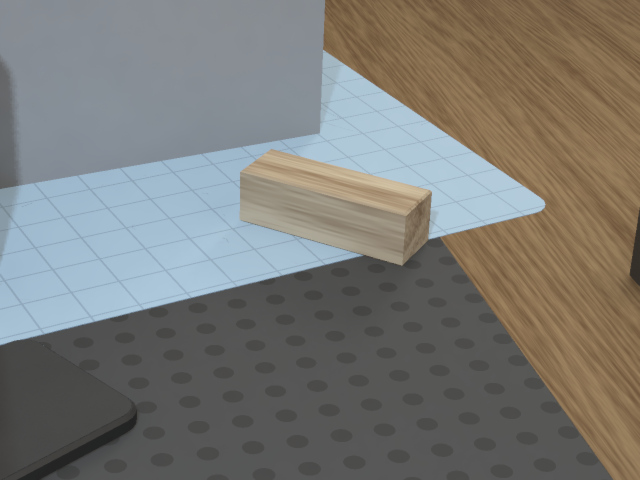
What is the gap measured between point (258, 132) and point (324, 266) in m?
0.136

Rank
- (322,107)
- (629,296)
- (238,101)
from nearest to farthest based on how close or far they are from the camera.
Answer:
(238,101)
(322,107)
(629,296)

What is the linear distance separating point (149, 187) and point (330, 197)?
10.9cm

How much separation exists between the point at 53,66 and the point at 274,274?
156 mm

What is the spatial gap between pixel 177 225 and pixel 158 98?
8.0cm

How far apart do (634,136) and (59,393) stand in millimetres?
2383

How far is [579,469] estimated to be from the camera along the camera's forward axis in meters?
0.572

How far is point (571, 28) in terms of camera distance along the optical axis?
3.356 meters

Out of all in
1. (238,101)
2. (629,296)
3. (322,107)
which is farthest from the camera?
(629,296)

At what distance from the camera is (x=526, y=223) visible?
252.8cm

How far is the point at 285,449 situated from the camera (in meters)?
0.576

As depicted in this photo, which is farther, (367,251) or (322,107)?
(322,107)

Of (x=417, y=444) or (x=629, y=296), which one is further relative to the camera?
(x=629, y=296)

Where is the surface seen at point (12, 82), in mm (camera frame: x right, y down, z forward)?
(-149, -76, 736)

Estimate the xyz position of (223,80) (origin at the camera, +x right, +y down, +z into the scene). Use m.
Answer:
(-0.050, -0.083, 0.788)

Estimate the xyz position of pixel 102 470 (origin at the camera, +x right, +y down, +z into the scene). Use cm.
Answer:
(-8.0, 8.5, 56.1)

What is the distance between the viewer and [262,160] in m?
0.733

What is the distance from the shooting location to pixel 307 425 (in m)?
0.591

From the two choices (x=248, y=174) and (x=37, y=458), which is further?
(x=248, y=174)

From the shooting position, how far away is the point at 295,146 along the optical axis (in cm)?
81.5

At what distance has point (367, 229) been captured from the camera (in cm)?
70.3

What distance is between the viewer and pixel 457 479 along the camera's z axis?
1.850 feet

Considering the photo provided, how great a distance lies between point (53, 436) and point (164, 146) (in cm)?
25.7
